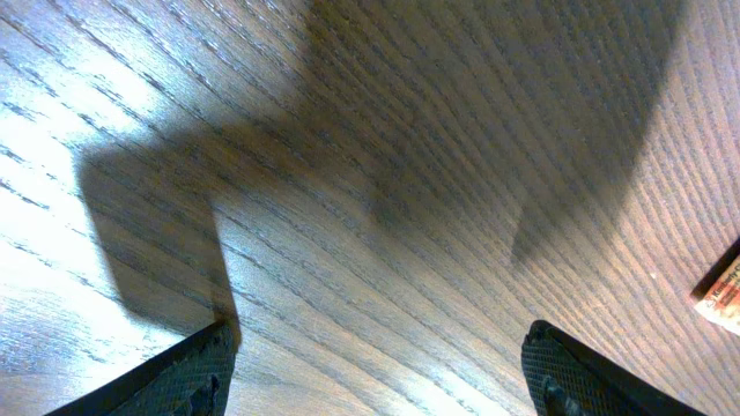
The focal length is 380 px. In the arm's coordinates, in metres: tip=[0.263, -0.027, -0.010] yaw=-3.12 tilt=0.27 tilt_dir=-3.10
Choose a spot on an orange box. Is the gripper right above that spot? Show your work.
Orange box: pixel (722, 294)
Spot straight below the gripper: (361, 320)
Offset right in the image ~ 0.136 m
Offset up in the image ~ -0.015 m, after correcting for the viewing angle (in raw pixels, the point is above the landing spot)
Image right, in the arm's axes = (cos(yaw), sin(yaw)) = (cos(-3.12), sin(-3.12)) = (-1.000, -0.022)
Image up, in the arm's axes = (-sin(yaw), cos(yaw)) = (0.022, -1.000)
Move = offset right * image right + offset up * image up = 0.136 * (-1.000, -0.022) + (-0.015) * (0.022, -1.000) = (-0.136, 0.012) m
New position = tip + move = (0.263, -0.027) + (-0.136, 0.012) = (0.127, -0.015) m
Distance to move = sqrt((-0.136)**2 + 0.012**2) = 0.137 m
Lined up (within 0.02 m)? 0.137 >= 0.02, so no
